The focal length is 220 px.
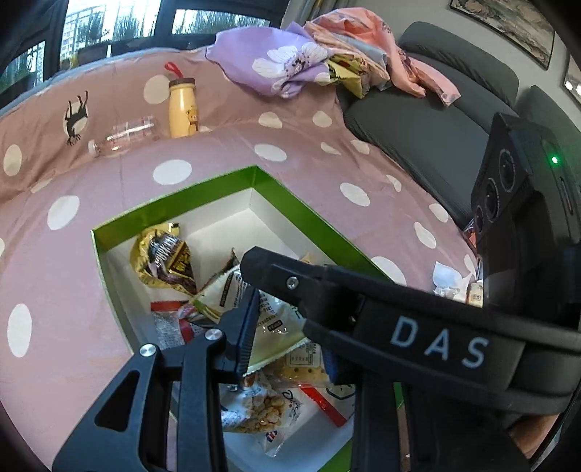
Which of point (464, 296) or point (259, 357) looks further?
point (464, 296)

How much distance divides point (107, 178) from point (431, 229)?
66.5cm

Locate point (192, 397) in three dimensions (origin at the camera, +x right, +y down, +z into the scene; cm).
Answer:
(-2.7, 4.4, 4.6)

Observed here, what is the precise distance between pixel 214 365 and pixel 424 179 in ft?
2.290

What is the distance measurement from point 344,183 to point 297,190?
12.3 cm

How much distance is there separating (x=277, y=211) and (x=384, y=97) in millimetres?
661

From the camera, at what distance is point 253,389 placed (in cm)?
12.6

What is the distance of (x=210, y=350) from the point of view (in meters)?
0.068

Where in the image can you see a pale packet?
[272, 320]

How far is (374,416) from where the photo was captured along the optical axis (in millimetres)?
41

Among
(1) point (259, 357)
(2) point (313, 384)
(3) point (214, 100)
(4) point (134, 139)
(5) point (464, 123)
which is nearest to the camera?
(1) point (259, 357)

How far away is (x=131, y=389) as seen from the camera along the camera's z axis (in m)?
0.045

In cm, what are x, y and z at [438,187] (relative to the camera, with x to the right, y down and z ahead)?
(44.0, -15.1, 54.7)

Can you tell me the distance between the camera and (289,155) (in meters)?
0.447

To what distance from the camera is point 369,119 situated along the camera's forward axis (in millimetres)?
640

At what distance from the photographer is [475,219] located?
0.365 ft

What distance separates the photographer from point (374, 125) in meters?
0.633

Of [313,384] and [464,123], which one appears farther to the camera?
[464,123]
